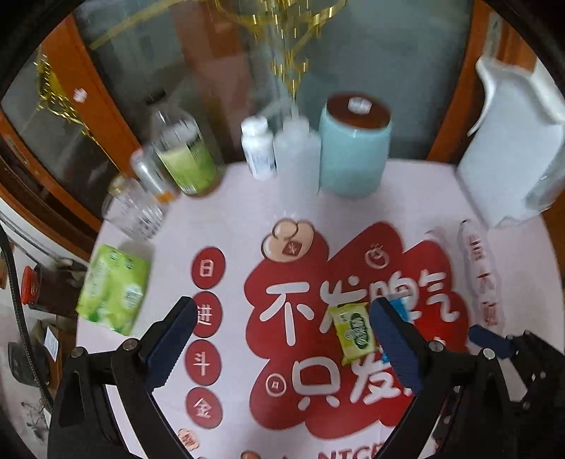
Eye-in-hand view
green-labelled bottle pixel: (187, 159)
distance from the spot at pixel (354, 349) to the spot at pixel (161, 325): 205mm
pixel of the green tissue pack: (113, 286)
pixel of the yellow-green packet: (353, 334)
the spot at pixel (360, 344) distance to camera: 211mm
